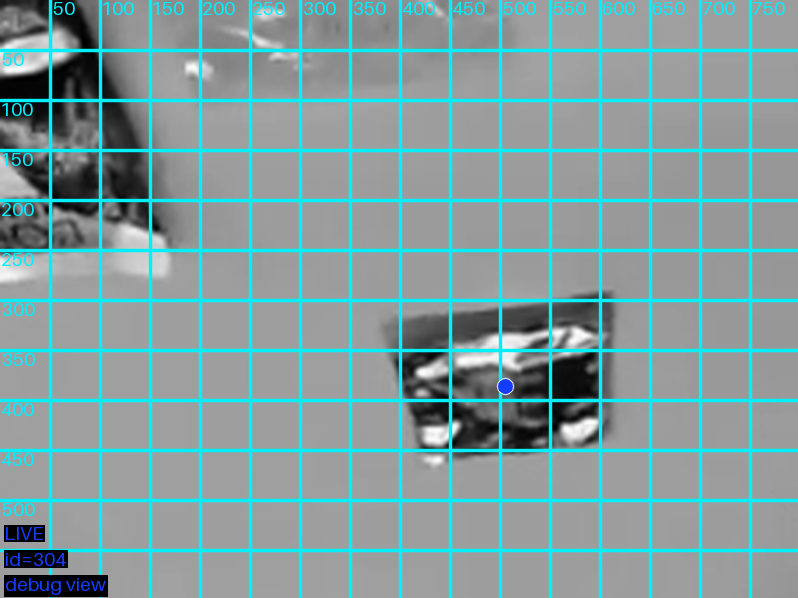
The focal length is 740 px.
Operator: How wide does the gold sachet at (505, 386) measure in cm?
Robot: Looks like 6.3 cm.
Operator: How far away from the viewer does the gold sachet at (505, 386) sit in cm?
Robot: Roughly 21.4 cm.
